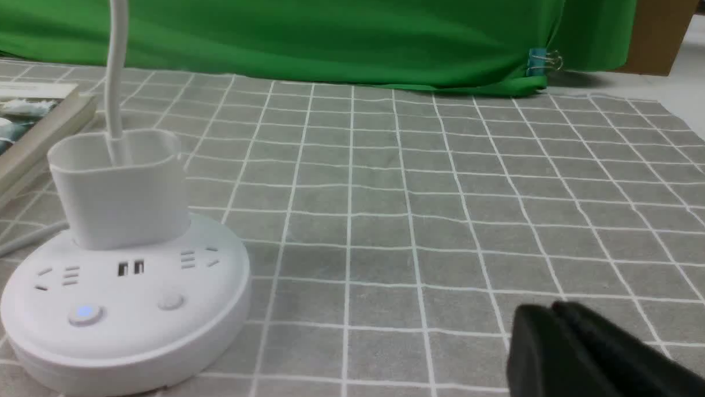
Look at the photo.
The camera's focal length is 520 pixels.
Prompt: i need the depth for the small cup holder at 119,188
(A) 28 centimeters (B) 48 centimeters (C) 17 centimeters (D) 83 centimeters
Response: (A)

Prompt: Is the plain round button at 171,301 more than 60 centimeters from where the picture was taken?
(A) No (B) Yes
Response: (A)

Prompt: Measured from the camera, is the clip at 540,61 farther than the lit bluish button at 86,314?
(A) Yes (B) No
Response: (A)

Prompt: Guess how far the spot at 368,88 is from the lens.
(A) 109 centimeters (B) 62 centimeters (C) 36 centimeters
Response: (B)

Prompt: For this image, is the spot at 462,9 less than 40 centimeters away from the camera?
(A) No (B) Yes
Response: (A)

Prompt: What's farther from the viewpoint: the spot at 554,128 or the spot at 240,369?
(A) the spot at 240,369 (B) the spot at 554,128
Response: (B)

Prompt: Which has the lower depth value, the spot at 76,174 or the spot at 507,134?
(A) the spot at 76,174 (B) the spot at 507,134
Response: (A)

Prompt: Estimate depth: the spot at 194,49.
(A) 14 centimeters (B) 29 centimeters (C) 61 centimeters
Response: (C)

